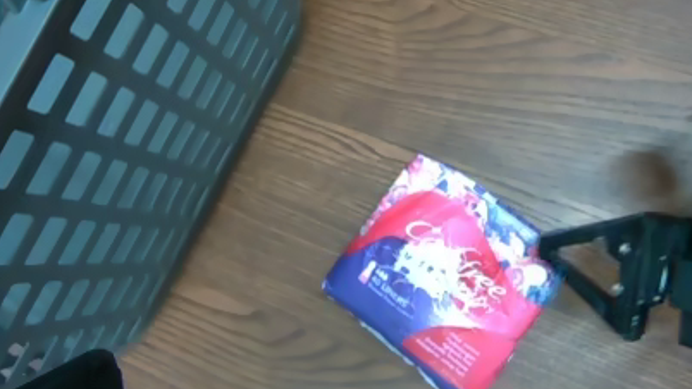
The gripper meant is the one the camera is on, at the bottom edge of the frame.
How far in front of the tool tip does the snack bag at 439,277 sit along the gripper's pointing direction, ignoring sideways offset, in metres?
Close to 0.235 m.
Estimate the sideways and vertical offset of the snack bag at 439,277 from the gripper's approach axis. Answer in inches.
It's 0.9 in right and 5.7 in down in the gripper's frame.
